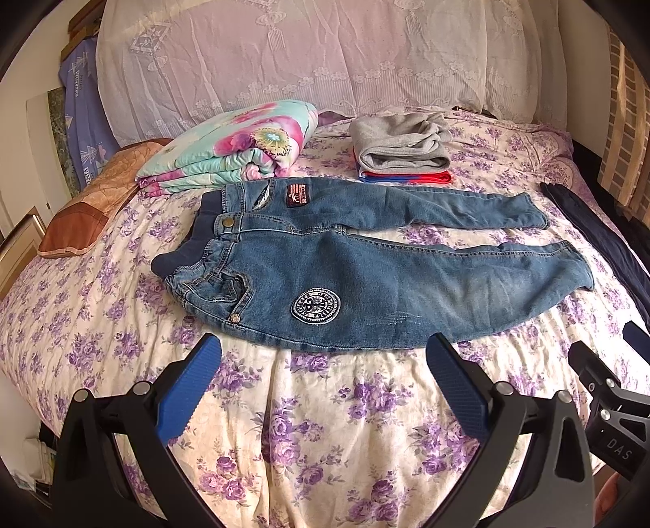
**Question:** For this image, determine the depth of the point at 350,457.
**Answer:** 6.2 inches.

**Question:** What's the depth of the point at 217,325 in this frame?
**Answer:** 9.0 inches.

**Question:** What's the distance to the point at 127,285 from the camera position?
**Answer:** 12.0 inches.

